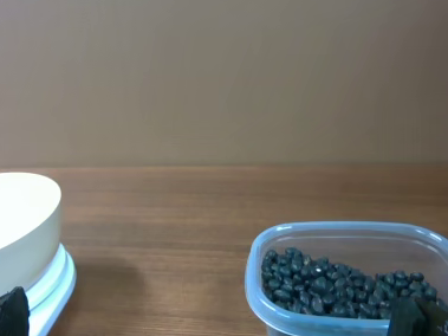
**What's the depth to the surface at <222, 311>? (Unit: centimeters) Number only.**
34.2

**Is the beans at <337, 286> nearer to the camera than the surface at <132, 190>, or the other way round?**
beans at <337, 286>

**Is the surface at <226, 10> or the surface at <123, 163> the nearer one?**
surface at <226, 10>

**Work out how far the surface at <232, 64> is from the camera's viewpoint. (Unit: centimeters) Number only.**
57.0

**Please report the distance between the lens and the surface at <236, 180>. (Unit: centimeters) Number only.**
58.1

